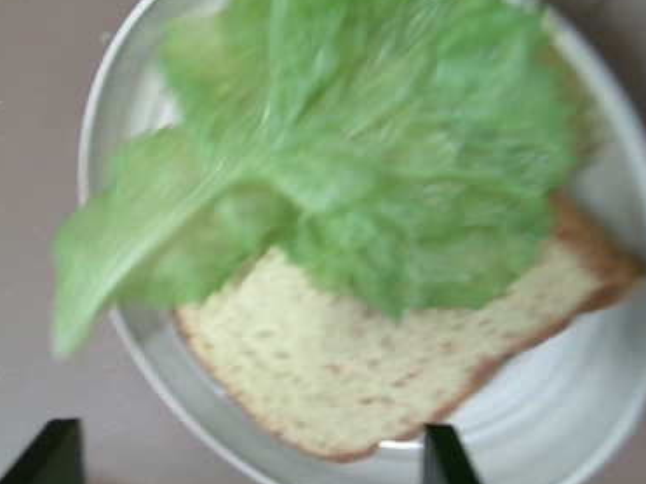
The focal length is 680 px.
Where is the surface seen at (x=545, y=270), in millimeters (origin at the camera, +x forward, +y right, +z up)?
(186, 60, -8)

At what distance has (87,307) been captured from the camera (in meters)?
0.247

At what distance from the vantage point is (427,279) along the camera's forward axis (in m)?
0.177

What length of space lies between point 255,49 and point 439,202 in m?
0.067

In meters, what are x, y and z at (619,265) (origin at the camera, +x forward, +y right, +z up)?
(0.181, 0.078, -0.006)

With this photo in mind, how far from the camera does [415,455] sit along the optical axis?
240 mm

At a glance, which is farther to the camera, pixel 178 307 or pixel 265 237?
pixel 178 307

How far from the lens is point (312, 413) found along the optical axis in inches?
9.58

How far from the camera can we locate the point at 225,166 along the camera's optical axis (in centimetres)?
19.8

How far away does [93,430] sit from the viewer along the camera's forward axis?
353 mm

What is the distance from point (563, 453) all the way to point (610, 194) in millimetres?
81

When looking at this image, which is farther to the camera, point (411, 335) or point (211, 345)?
point (211, 345)

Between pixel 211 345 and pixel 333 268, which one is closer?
pixel 333 268

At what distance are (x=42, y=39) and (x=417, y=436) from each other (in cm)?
21.8

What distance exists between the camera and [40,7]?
27.1cm

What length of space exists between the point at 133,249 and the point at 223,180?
0.169ft

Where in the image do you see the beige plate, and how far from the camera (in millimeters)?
(627, 356), 189 millimeters

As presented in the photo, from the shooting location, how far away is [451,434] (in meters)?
0.145
